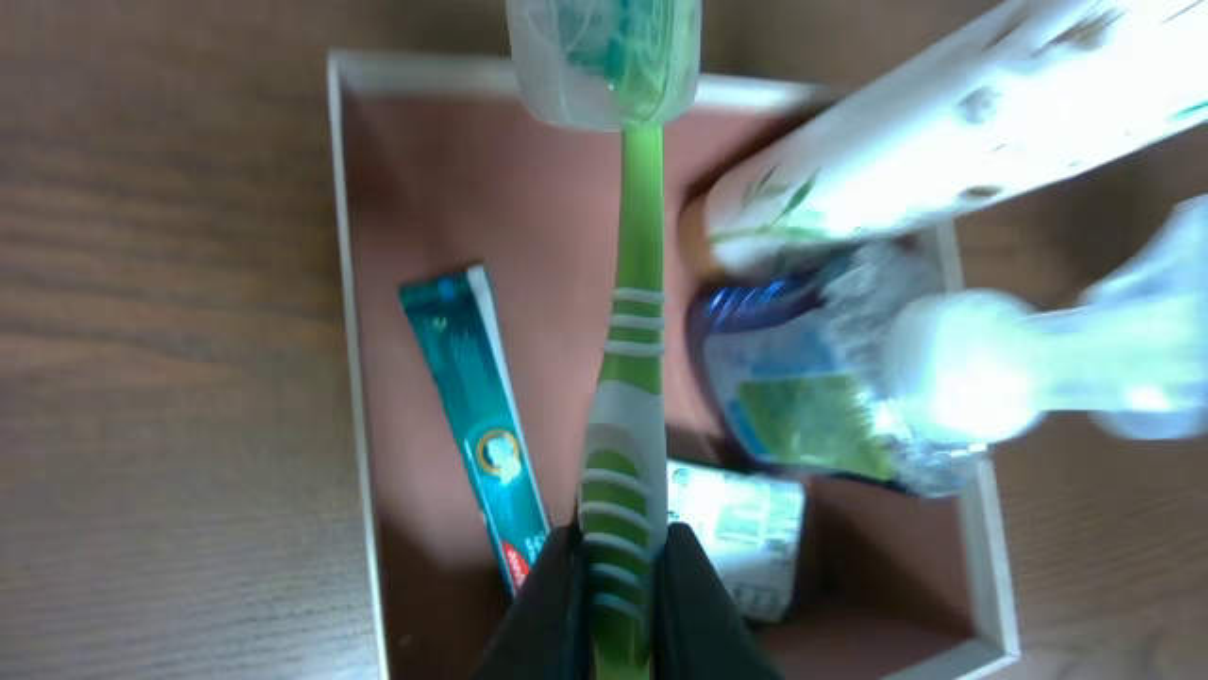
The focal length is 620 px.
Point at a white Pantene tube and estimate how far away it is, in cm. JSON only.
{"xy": [1067, 78], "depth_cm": 12.3}
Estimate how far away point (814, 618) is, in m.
0.246
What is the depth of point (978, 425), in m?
0.165
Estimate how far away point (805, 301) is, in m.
0.204
